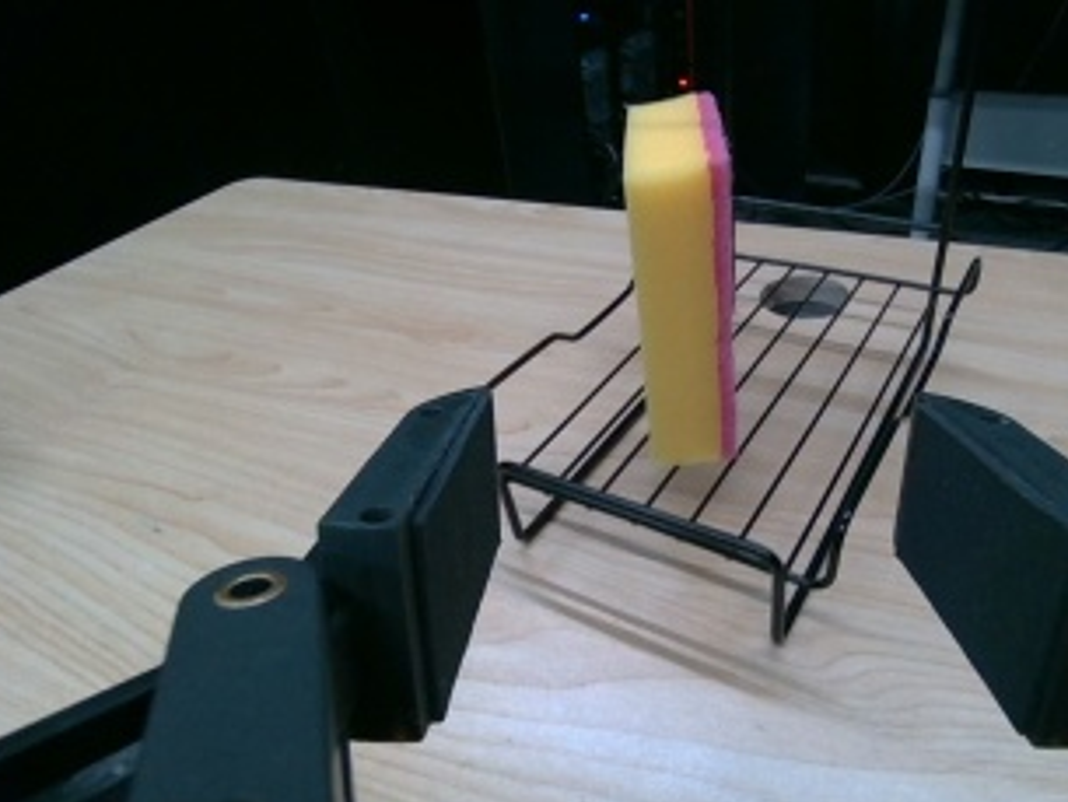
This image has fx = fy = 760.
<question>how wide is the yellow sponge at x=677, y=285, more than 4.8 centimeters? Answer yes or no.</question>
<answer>No</answer>
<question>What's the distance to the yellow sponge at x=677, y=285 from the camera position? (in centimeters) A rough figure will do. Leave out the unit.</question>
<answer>23</answer>
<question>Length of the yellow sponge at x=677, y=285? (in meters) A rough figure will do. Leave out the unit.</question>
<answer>0.12</answer>
